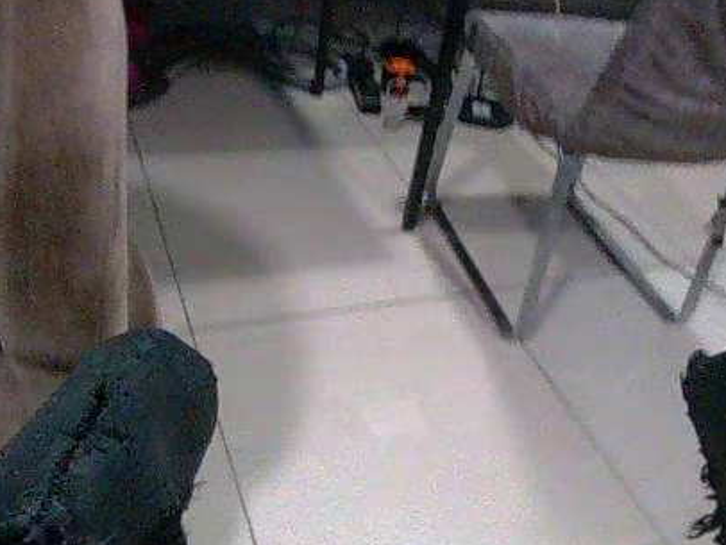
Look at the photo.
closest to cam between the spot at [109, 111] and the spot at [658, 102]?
The spot at [109, 111]
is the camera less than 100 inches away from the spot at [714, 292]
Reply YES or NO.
YES
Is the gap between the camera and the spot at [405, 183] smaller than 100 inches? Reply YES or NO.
YES
